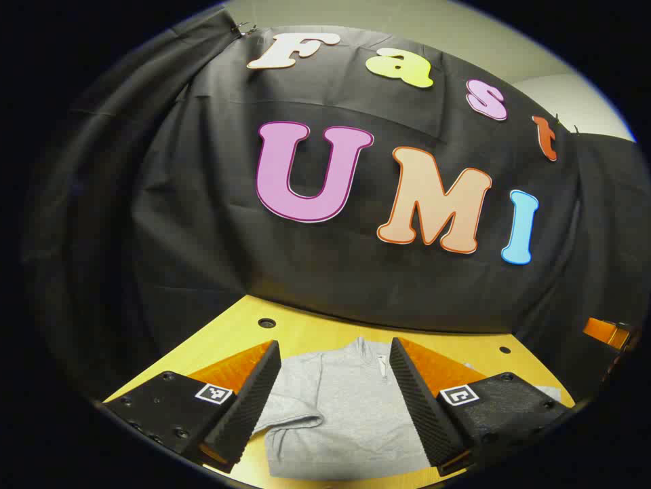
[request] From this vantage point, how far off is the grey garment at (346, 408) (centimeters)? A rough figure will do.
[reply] 29
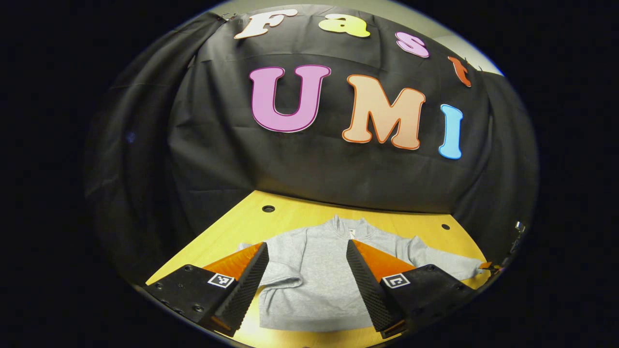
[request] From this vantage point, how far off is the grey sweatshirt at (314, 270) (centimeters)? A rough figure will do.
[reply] 31
